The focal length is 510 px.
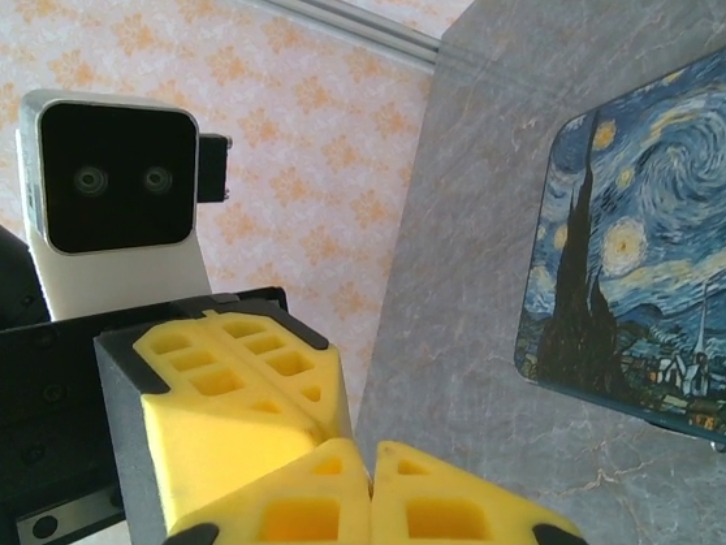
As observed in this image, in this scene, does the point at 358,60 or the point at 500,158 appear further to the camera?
the point at 358,60

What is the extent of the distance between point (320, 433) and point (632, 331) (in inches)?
5.17

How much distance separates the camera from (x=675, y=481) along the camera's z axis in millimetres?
228

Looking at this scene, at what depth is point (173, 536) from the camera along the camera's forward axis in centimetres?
6.2

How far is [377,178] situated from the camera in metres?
0.78

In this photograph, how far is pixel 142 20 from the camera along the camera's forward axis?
69.3cm

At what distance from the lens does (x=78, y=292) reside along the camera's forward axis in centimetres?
15.1

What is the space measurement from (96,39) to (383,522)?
0.79 metres

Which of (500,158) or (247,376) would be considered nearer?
(247,376)

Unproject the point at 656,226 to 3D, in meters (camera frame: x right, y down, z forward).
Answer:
(0.105, -0.016, 0.179)

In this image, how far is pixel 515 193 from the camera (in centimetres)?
42.8

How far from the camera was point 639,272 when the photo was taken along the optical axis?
18.2cm

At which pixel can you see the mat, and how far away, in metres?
[656, 255], 0.176 metres

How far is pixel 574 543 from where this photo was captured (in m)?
0.06

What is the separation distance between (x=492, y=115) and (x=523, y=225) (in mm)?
158

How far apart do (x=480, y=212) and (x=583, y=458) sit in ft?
0.84

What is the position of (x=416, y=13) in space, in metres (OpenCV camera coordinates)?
(0.076, -0.365, 0.715)
